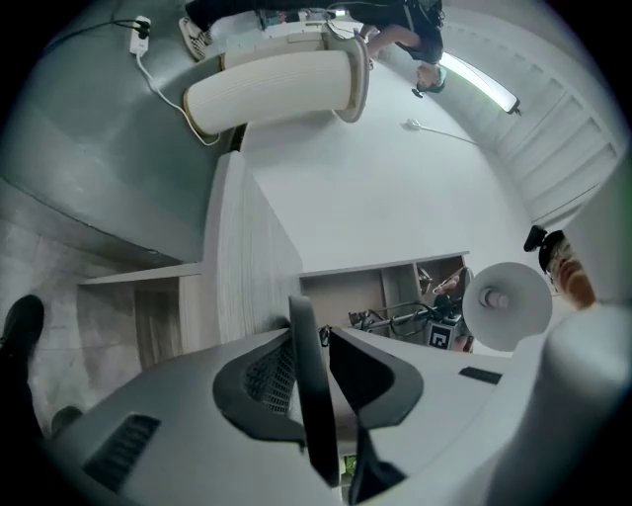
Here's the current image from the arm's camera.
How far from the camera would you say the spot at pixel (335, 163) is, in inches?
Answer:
28.0 in
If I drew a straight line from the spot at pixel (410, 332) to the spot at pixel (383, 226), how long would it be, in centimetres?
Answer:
42.4 cm
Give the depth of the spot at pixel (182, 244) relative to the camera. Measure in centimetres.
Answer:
47.3 cm
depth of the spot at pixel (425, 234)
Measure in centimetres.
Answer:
59.0 cm
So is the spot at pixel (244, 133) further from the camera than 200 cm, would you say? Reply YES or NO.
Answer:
NO
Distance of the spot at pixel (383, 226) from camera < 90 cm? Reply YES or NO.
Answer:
YES
